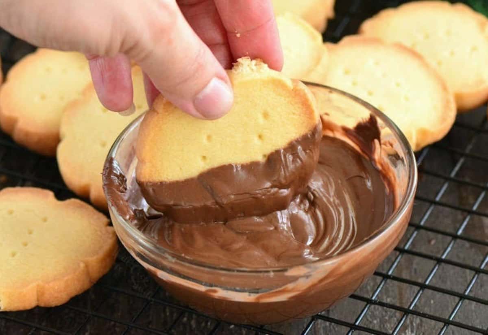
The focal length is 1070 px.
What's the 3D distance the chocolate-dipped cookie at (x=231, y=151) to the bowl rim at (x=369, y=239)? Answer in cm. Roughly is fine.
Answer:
About 5cm apart.
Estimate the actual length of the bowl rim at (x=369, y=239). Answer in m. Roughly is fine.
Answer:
I'd say 0.10m.
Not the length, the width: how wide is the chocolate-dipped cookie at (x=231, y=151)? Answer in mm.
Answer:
Something like 63mm.
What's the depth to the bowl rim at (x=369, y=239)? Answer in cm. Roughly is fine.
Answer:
It's about 34cm away.
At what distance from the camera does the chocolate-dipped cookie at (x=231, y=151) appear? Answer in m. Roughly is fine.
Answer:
Looks like 0.35m.
